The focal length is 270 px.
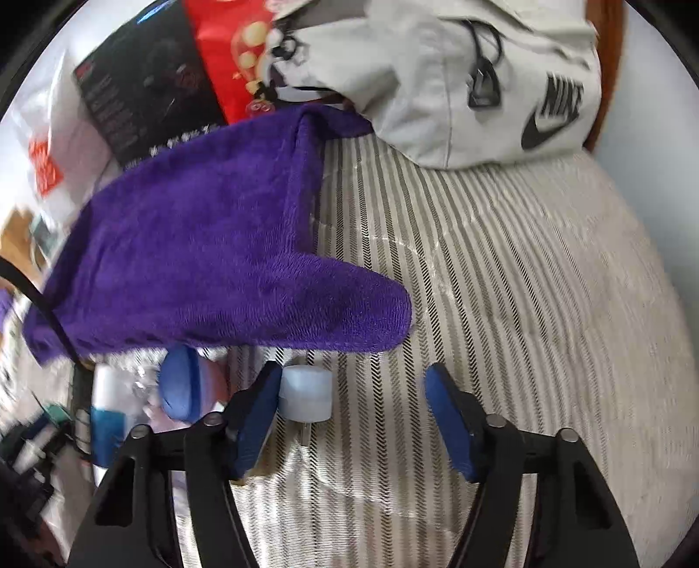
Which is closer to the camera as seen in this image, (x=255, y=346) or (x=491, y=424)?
(x=491, y=424)

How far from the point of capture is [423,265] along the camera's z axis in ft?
0.492

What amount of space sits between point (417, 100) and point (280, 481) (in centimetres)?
23.0

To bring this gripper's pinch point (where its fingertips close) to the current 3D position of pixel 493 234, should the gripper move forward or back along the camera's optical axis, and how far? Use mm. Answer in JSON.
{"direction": "forward", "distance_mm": 28}

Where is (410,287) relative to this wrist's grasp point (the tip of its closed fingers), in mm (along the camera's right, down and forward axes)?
(29, -42, 14)

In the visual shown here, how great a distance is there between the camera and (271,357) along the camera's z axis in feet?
0.425

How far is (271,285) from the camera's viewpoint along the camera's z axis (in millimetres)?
103

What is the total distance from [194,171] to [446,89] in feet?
0.799

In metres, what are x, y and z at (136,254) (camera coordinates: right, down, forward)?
(-0.192, -0.038, 0.177)

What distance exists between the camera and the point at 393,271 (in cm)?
14.9

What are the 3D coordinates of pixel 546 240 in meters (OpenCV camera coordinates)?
(0.136, -0.040, 0.152)

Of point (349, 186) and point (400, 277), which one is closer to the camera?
point (400, 277)

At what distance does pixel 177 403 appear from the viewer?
9.0 cm

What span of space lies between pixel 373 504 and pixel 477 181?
223 millimetres

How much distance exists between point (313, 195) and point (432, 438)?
157mm

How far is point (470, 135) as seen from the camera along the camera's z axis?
15.0 cm

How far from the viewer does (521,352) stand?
0.119 metres

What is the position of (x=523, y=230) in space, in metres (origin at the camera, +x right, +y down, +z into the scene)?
(0.118, -0.047, 0.158)

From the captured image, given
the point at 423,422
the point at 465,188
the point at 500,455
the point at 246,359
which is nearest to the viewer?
the point at 500,455

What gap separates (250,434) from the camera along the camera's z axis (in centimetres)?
6.8

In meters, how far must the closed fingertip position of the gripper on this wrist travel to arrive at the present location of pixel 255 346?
0.054

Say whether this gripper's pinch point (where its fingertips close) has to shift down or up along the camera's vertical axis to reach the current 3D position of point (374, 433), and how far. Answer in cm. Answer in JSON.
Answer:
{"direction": "down", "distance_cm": 2.4}

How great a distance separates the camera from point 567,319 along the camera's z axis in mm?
124

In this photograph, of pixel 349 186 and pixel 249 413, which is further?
pixel 349 186

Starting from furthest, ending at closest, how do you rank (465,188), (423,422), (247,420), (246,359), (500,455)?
1. (465,188)
2. (246,359)
3. (423,422)
4. (247,420)
5. (500,455)

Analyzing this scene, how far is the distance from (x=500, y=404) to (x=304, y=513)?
105 mm

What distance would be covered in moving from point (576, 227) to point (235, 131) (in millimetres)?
314
